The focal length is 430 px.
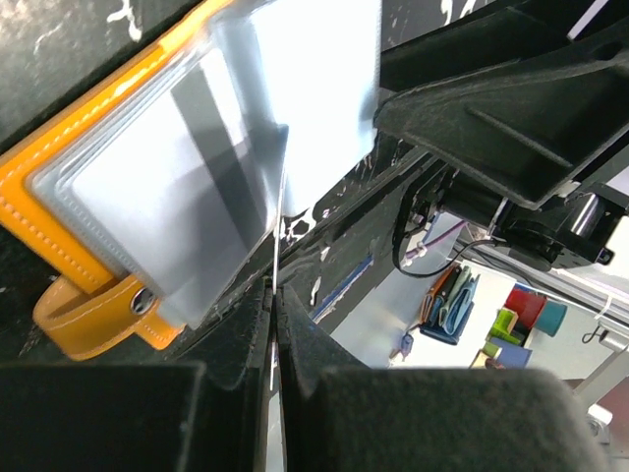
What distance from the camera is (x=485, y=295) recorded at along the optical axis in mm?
3034

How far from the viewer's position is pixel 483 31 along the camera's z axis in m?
0.20

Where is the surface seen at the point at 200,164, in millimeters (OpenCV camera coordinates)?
(-35, -22, 129)

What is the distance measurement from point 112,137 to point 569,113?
0.569 feet

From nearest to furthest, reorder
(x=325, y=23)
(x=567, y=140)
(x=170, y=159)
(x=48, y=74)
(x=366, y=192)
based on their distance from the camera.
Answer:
(x=48, y=74), (x=170, y=159), (x=325, y=23), (x=567, y=140), (x=366, y=192)

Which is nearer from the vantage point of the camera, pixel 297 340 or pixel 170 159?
pixel 297 340

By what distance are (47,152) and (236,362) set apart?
65mm

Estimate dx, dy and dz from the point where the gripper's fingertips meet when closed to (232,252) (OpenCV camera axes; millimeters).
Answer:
(-17, -13, 14)

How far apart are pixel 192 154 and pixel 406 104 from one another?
0.10m

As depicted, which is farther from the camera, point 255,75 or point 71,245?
point 255,75

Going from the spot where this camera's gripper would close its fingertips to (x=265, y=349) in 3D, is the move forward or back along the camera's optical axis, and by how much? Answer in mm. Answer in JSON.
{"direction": "back", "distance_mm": 47}

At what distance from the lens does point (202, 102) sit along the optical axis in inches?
4.75

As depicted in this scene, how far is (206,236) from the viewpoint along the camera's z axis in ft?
0.47

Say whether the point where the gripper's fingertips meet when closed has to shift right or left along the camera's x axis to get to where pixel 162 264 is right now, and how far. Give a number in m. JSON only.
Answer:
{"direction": "left", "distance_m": 0.033}

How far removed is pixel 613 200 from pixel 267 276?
31.9cm

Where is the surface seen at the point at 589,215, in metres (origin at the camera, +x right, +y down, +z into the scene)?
(0.233, -0.017, 0.380)

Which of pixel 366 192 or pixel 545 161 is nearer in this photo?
pixel 545 161

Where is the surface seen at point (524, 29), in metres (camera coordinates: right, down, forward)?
(0.092, -0.091, 0.195)

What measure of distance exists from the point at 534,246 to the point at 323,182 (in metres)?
0.28

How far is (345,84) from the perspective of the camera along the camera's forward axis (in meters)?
0.17

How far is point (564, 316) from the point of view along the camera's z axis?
290.4 cm

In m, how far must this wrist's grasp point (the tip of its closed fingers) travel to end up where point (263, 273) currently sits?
0.08

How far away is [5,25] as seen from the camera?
0.263 feet

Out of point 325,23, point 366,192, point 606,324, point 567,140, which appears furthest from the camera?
point 606,324

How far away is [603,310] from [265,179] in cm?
72.2

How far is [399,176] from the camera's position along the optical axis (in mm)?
345

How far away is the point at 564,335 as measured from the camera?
2808 mm
